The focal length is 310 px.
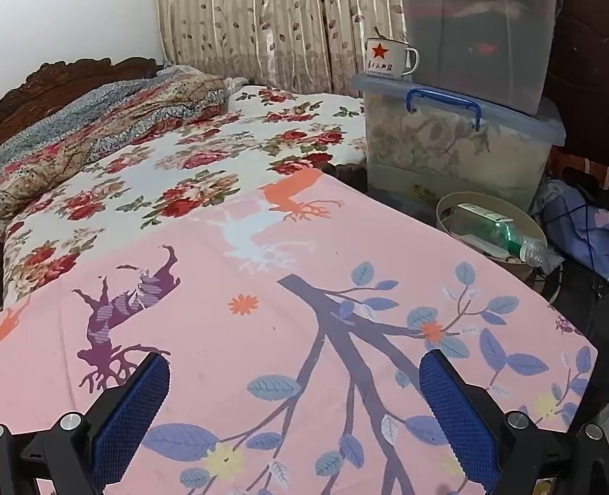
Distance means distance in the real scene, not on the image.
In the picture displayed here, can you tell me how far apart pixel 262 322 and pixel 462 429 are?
26.3 cm

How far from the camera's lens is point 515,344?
27.1cm

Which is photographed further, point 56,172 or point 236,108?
point 236,108

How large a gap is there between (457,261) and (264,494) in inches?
13.82

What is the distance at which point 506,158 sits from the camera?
493mm

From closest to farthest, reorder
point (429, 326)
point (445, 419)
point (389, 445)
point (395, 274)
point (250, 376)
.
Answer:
1. point (445, 419)
2. point (389, 445)
3. point (250, 376)
4. point (429, 326)
5. point (395, 274)

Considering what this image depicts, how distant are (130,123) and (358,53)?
110.7cm

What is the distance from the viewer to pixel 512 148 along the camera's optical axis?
0.473 metres

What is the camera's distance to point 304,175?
0.620 metres

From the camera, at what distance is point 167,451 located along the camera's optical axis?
202mm

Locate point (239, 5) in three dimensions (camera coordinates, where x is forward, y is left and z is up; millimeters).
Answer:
(1326, 344, 1348)

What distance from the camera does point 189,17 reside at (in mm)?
1602

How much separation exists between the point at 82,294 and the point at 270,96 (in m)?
1.398

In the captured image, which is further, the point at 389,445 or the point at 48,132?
the point at 48,132

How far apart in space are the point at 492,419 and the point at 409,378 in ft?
0.685

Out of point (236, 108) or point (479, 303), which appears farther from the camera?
point (236, 108)

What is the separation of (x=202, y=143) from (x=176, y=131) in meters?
0.324

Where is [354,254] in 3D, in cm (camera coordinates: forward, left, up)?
(40.6, -6.6, -0.9)

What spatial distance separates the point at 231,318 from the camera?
0.326 metres

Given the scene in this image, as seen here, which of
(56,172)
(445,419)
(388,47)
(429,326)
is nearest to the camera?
(445,419)

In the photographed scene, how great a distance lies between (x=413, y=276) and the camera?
364 millimetres

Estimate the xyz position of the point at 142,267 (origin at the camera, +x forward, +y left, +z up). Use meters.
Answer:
(0.415, 0.238, -0.026)

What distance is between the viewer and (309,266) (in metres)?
0.392
